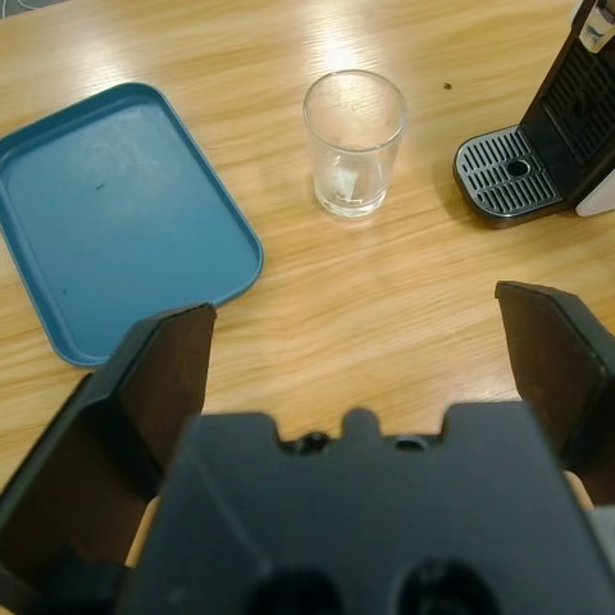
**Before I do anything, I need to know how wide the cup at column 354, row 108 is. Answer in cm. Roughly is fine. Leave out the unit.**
6

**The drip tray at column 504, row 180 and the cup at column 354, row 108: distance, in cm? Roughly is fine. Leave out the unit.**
14

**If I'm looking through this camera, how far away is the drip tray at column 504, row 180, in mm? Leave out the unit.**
322

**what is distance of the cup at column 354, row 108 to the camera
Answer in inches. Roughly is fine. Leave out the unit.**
12

